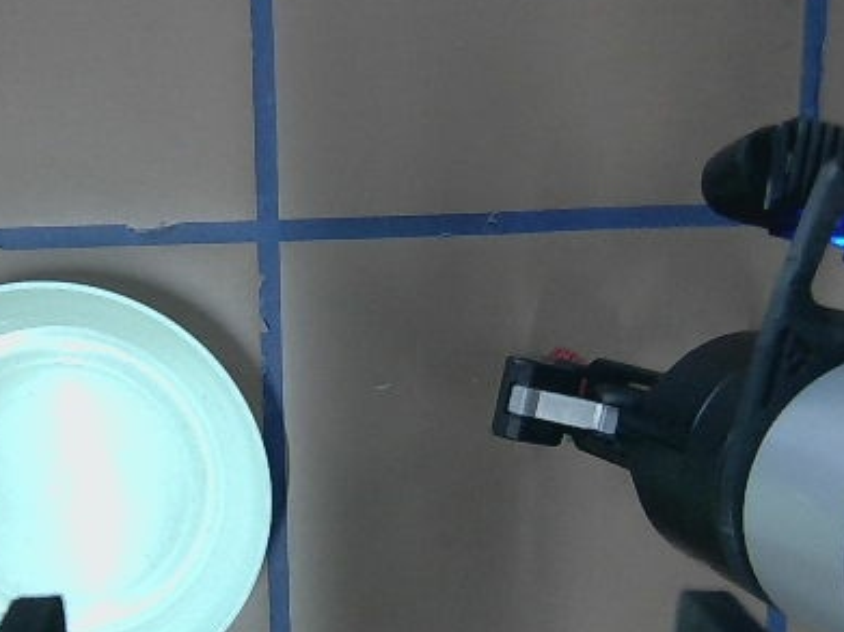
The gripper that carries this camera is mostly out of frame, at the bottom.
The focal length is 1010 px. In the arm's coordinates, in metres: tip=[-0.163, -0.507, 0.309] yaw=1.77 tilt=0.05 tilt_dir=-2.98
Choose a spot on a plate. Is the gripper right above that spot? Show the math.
Plate: at (46, 441)
Spot straight below the gripper: (335, 360)
Offset right in the image ≈ -0.133 m
Offset up in the image ≈ -0.034 m
Image right, in the arm's axes = (cos(yaw), sin(yaw)) = (cos(1.77), sin(1.77)) = (-0.198, 0.980)
Image up, in the arm's axes = (-sin(yaw), cos(yaw)) = (-0.980, -0.198)
Move = offset right · image right + offset up · image up = -0.133 · (-0.198, 0.980) + (-0.034) · (-0.980, -0.198) = (0.060, -0.124) m
New position = tip + move = (-0.163, -0.507) + (0.060, -0.124) = (-0.103, -0.631) m
Distance to move = √(0.060² + (-0.124)²) = 0.138 m
Lined up (within 0.02 m)? 0.138 ≥ 0.02, so no
